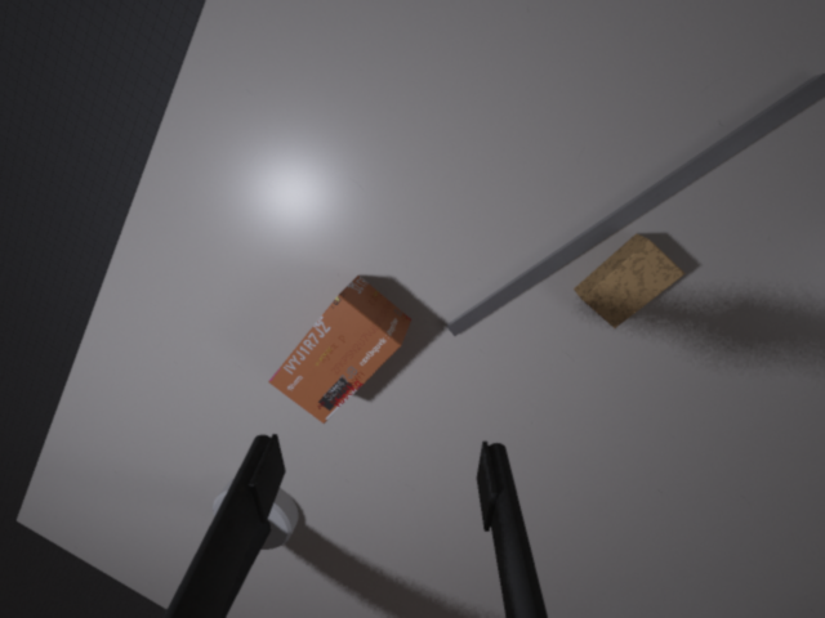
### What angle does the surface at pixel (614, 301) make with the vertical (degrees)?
90

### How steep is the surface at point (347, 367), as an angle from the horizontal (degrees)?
0

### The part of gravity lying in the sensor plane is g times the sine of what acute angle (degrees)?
24

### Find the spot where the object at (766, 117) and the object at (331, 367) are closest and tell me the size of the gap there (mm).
28

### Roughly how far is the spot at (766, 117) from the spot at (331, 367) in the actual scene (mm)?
298

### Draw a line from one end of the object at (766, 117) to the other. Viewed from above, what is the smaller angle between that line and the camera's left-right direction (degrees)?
40

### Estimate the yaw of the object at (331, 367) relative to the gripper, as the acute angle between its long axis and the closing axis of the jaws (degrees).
52

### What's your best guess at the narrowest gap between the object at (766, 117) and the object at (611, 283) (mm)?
11

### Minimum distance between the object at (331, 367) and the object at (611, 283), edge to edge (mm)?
120

